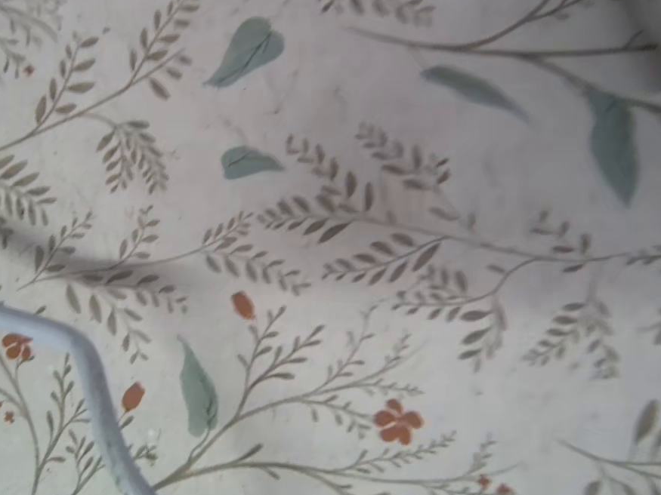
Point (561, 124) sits 194 mm from the camera.
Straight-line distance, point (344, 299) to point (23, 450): 130 mm.
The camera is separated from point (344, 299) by 183 mm.
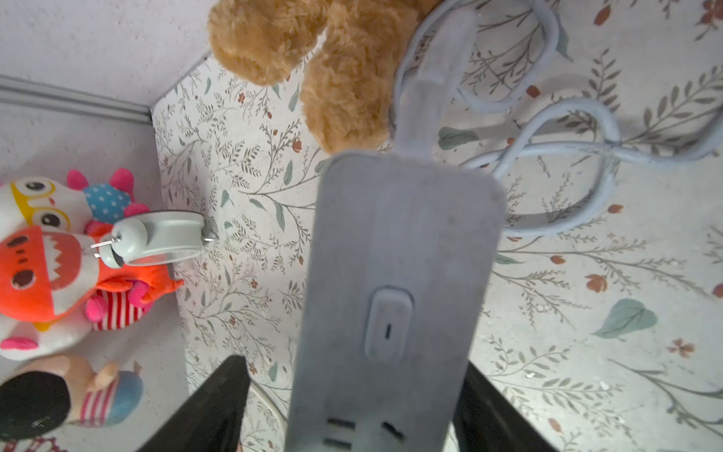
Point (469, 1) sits 218 mm from the camera.
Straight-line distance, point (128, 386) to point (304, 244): 411 mm.
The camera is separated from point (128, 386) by 454 mm.
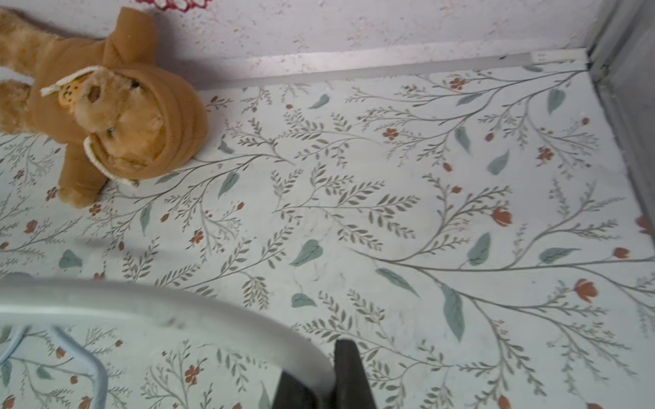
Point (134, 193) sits 388 mm from the camera.
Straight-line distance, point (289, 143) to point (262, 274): 137 mm.
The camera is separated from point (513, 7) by 350 mm.
